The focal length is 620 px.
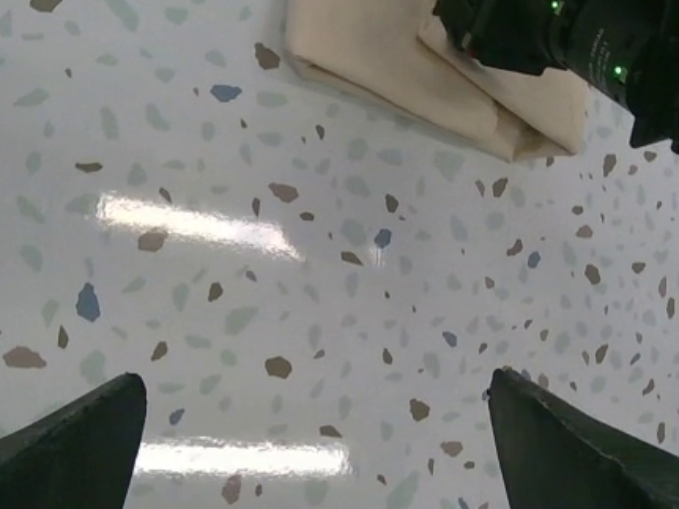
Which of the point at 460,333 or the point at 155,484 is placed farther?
the point at 460,333

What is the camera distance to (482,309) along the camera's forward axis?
476 mm

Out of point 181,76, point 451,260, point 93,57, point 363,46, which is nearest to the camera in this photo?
point 93,57

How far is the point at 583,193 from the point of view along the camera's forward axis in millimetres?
533

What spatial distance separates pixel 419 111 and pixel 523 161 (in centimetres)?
12.4

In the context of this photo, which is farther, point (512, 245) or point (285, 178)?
point (512, 245)

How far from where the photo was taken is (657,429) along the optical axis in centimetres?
56.3

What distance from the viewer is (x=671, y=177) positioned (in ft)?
1.94

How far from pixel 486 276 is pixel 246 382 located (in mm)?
206

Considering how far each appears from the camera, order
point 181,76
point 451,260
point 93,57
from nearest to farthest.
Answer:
1. point 93,57
2. point 181,76
3. point 451,260

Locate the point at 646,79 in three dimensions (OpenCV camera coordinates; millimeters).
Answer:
(141, -80, 280)

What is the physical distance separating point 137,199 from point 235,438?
158mm

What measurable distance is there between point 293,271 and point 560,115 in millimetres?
237

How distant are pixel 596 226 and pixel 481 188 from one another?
13.2 centimetres

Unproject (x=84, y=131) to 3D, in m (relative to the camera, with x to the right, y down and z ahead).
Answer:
(-0.145, -0.069, 0.353)

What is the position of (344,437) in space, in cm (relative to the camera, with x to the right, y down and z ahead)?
(0.3, 12.5, 41.6)

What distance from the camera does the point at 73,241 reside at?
347 mm

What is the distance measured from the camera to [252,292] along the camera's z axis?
393 millimetres

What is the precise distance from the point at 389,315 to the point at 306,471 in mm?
121

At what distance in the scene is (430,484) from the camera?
44.5 centimetres

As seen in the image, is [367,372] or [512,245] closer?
[367,372]

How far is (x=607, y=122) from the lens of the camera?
0.55 meters

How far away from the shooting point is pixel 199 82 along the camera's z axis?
0.38m
